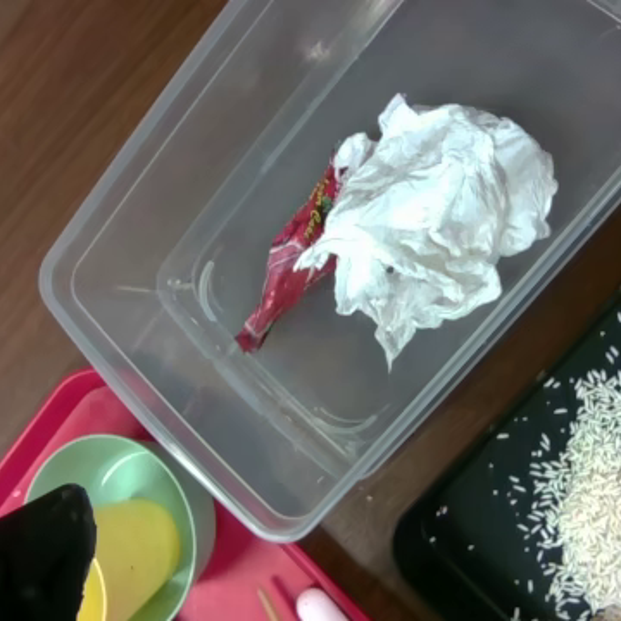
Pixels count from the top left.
Input: right shift needed to reach the green bowl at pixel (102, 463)? Answer yes or no.
Output: no
Input: What is the two-direction offset between the gripper axis and the black tray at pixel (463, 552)?
Output: 2.2 inches right, 7.2 inches down
Input: please estimate depth for the black tray
Output: 12.3 inches
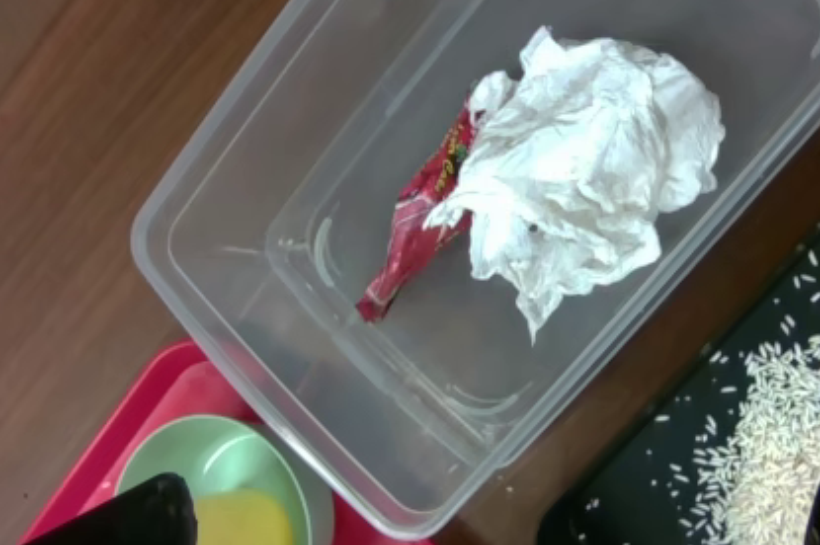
Input: right shift needed to reach the red wrapper? Answer yes or no.
Output: no
Input: please estimate depth for the green bowl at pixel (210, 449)
Output: 13.4 inches
